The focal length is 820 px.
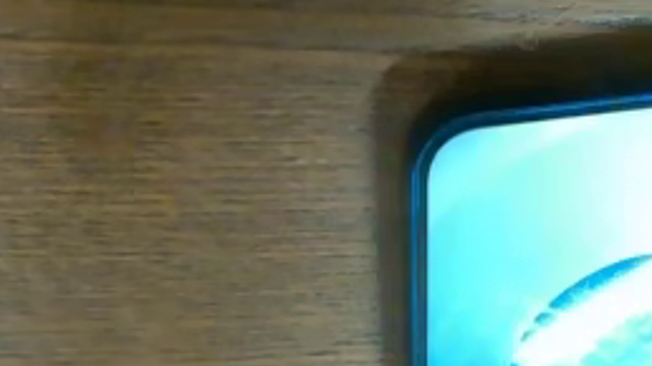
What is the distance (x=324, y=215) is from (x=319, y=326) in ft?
0.07

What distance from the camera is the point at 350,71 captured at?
0.12 metres

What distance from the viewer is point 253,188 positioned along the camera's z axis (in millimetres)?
122

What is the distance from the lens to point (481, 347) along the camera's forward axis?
133mm

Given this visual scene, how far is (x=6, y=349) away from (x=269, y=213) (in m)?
0.05

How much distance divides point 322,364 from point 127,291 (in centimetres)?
3.5

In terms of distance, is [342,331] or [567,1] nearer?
[567,1]

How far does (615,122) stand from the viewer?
0.11 metres

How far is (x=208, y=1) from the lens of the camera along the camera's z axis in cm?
10.6

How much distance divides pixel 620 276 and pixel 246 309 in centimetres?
5.9

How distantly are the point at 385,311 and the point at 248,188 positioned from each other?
33 millimetres

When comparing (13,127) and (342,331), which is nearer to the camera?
(13,127)

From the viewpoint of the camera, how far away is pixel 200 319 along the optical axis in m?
0.13

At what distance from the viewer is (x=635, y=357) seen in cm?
13.9

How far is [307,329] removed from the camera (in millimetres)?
137

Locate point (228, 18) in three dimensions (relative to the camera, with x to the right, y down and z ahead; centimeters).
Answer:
(-1.3, -2.2, 10.8)

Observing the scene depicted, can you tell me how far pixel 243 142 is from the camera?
0.386ft

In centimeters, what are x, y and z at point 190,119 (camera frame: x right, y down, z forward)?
(-1.9, -0.9, 11.5)

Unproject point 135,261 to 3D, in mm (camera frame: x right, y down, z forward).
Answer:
(-29, 11, 125)
